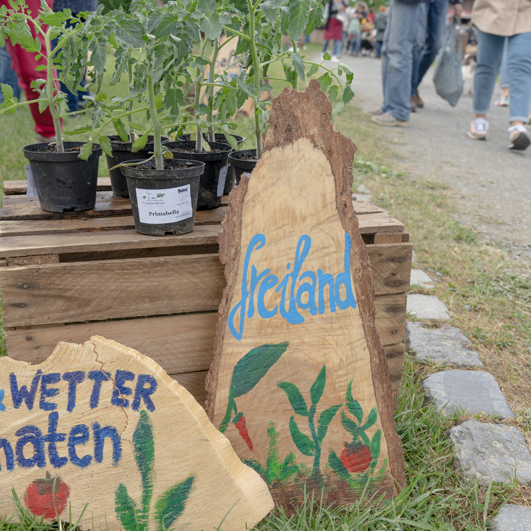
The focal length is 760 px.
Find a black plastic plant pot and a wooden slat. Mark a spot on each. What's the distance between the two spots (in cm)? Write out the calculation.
Black plastic plant pot: at (163, 195), depth: about 93.7 cm
Wooden slat: at (173, 336), depth: about 98.2 cm
Gap in the image plane: about 17.7 cm
Depth gap = 98.2 - 93.7 = 4.5 cm
Straight-line distance = sqrt(gap in the image plane^2 + depth gap^2) = sqrt(17.7^2 + 4.5^2) = 18.3 cm
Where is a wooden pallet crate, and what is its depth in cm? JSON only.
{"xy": [148, 281], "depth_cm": 94.0}
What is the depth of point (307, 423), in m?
0.945
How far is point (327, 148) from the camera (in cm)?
91.8
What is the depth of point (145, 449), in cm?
87.1
